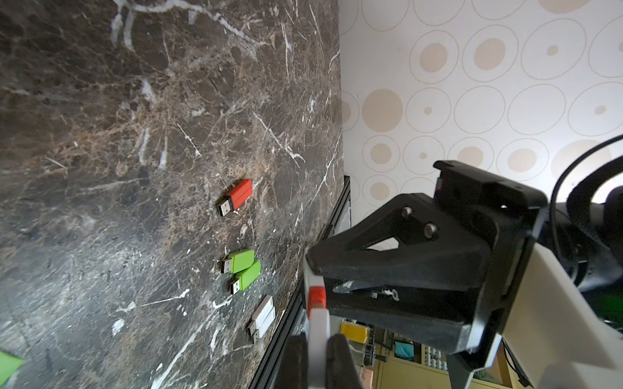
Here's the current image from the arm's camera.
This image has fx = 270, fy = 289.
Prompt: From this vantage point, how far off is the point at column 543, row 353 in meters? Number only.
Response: 0.112

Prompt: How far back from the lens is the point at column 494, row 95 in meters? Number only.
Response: 0.611

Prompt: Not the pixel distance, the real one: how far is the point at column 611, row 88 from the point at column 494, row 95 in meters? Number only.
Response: 0.202

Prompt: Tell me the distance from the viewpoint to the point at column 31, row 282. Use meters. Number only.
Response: 0.137

